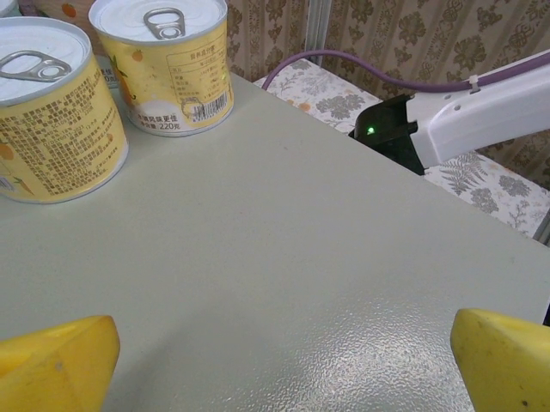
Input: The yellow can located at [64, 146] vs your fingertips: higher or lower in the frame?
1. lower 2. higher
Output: 2. higher
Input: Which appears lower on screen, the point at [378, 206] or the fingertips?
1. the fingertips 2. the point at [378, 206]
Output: 1. the fingertips
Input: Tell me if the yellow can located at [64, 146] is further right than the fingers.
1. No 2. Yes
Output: 1. No
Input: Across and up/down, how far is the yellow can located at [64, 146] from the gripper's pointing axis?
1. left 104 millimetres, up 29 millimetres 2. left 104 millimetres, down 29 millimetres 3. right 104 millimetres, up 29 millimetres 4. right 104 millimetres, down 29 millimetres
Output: 1. left 104 millimetres, up 29 millimetres
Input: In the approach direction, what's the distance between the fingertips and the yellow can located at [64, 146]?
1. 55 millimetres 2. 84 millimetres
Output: 2. 84 millimetres
